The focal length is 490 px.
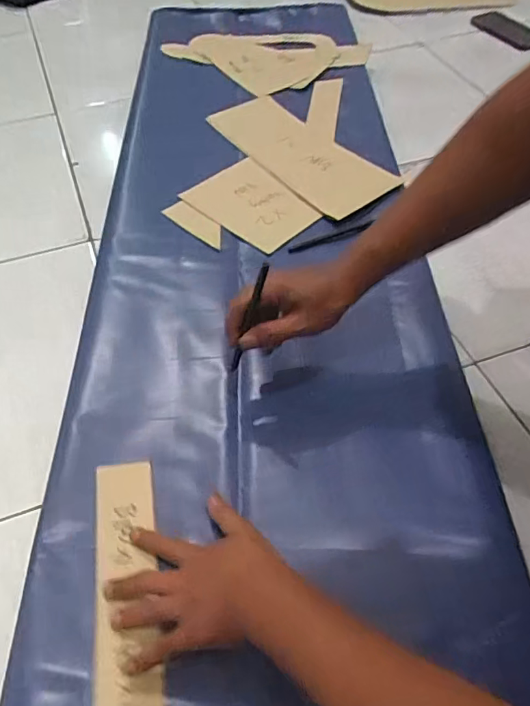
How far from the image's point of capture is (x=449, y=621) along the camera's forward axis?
0.390 metres

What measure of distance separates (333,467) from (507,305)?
1.086 feet

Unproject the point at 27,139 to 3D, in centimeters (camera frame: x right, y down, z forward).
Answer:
(-45.8, -40.7, 95.8)

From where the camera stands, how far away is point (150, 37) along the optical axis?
44.48 inches

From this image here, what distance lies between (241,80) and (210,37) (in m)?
0.170

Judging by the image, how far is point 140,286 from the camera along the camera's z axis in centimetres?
65.4

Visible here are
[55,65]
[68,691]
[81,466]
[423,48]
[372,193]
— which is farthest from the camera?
[55,65]

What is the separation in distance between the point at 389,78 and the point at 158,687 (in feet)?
3.771

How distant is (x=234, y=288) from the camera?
0.667 m

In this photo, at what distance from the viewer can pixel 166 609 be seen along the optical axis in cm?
38.9

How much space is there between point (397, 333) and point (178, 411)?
285 millimetres

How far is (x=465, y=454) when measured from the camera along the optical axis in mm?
514

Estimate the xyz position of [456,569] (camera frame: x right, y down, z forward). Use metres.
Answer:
(0.169, 0.193, 0.430)

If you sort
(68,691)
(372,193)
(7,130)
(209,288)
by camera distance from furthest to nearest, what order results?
(7,130) → (372,193) → (209,288) → (68,691)

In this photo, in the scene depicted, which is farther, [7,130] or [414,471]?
[7,130]

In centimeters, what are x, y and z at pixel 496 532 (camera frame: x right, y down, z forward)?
(21.3, 16.7, 45.2)

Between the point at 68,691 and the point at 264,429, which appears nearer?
the point at 68,691

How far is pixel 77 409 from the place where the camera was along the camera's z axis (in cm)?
52.9

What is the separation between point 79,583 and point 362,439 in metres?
0.319

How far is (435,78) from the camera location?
43.59 inches

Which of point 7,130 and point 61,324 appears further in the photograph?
point 7,130

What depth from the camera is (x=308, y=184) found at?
2.624 ft

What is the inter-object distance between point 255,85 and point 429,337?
0.674m
